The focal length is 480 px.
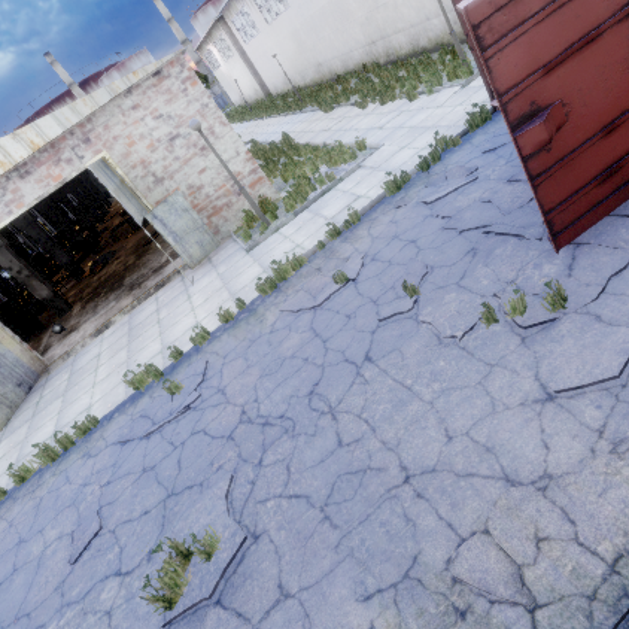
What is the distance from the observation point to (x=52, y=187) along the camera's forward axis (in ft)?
45.6

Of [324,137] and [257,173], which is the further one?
[324,137]

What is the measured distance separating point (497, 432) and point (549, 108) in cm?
360

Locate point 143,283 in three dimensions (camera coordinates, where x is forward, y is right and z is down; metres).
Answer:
(16.86, -5.84, -1.09)

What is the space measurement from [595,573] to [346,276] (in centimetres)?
593

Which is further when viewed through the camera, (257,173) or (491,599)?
(257,173)

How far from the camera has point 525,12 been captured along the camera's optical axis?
4661 millimetres

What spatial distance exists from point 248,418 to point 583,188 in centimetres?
550

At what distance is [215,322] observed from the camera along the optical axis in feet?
35.3

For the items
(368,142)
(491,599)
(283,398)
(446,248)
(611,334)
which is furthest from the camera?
(368,142)

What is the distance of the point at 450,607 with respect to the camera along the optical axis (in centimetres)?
368

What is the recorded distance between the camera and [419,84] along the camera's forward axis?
1713 centimetres

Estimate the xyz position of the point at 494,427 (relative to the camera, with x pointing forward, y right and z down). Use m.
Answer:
(4.62, 1.78, 1.10)

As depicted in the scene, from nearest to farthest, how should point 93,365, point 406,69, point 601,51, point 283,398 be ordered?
point 601,51
point 283,398
point 93,365
point 406,69

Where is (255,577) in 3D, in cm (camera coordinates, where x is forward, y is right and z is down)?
(497, -58, 267)

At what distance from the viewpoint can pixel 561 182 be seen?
5.52 metres

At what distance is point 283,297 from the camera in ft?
31.9

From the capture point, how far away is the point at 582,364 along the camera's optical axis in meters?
4.49

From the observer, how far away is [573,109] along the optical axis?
520cm

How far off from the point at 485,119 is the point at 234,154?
7.87 m

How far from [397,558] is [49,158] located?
46.0ft

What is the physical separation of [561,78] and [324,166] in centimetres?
1123

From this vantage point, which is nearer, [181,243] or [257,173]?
[181,243]
